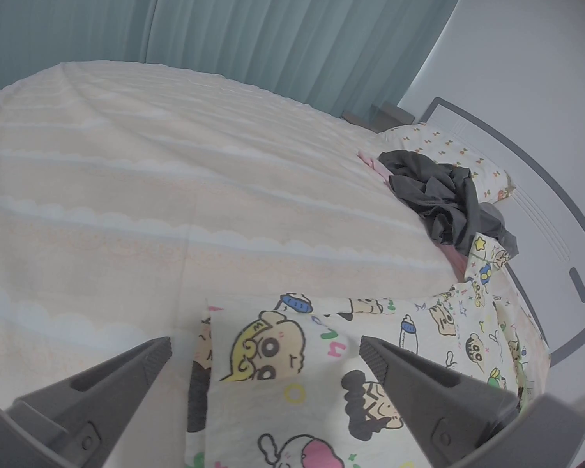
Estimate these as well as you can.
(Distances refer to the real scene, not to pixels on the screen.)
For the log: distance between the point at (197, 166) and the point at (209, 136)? approximately 9 cm
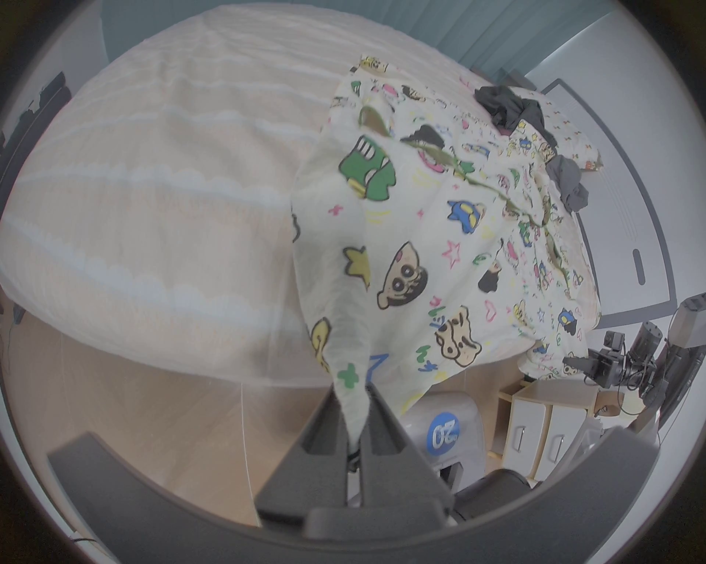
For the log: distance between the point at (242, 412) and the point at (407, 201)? approximately 61 cm
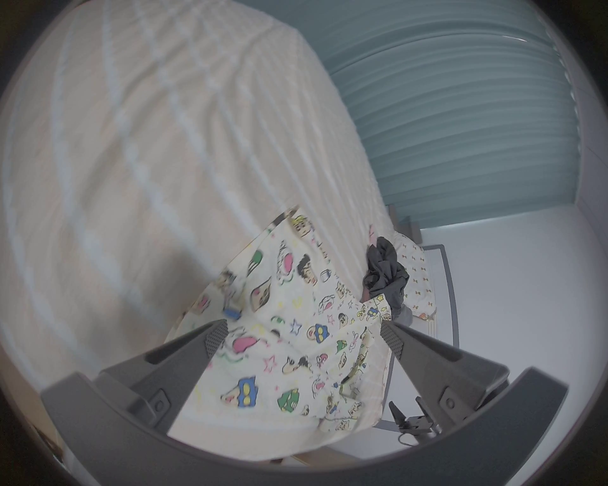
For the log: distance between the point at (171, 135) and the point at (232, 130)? approximately 9 cm
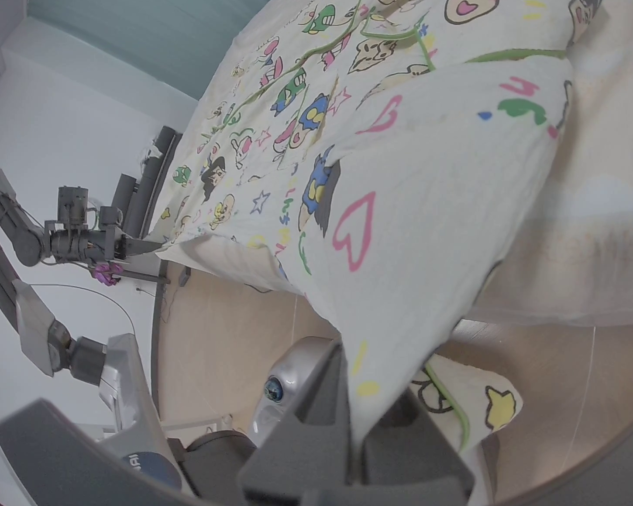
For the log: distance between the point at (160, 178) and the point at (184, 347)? approximately 163 cm
